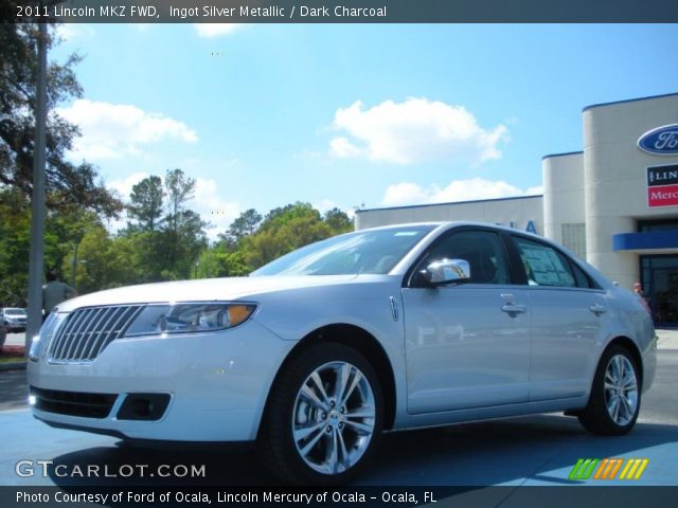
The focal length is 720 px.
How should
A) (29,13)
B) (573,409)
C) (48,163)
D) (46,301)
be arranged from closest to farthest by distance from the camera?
1. (573,409)
2. (46,301)
3. (29,13)
4. (48,163)

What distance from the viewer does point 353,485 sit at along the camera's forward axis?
3885 millimetres

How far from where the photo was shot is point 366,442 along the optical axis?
12.8 ft

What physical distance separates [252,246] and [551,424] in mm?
70217

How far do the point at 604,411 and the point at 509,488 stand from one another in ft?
6.51

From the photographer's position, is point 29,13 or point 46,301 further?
point 29,13

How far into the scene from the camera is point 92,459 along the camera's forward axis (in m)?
4.48

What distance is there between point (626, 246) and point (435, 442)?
2484cm

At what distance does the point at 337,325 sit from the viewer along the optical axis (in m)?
3.94

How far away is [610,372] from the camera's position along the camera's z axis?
18.9 ft

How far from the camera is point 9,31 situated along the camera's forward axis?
54.1ft

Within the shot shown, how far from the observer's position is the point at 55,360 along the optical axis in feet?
12.8

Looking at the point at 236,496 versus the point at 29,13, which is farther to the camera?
the point at 29,13

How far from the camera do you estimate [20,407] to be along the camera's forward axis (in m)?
7.31

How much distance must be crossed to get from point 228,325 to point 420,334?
4.18 feet

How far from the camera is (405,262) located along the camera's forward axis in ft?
14.8

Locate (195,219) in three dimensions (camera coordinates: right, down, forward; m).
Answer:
(-14.95, -3.59, 74.62)

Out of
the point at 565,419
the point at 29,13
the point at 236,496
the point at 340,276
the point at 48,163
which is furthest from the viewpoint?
the point at 48,163

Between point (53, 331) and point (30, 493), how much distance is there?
2.87 feet

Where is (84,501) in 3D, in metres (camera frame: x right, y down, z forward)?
(-1.28, 1.24, 3.59)

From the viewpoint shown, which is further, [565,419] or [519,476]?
[565,419]

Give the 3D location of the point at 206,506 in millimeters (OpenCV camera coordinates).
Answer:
(-656, 1246, 3533)

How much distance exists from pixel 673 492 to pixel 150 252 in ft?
240
